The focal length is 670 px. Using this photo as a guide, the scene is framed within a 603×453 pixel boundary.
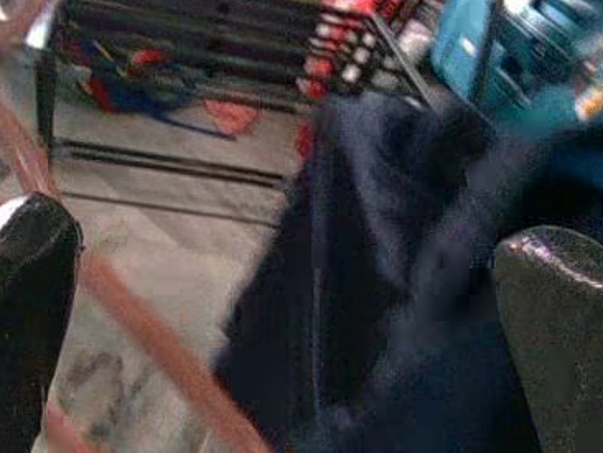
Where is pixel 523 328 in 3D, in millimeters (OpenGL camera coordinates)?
(31, -15, -99)

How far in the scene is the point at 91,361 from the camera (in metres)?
1.00

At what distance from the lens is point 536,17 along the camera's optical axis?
94.3cm

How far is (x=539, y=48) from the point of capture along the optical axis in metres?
0.93

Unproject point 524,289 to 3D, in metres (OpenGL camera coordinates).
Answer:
(0.031, -0.009, -0.099)

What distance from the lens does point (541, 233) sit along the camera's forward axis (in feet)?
0.34

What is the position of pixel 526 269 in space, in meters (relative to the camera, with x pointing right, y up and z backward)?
(0.032, -0.006, -0.099)

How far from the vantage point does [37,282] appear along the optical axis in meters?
0.08

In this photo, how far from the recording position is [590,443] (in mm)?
85

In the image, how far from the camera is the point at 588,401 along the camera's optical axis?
8.5 centimetres

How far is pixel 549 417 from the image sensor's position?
9.4 centimetres

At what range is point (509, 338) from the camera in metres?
0.10
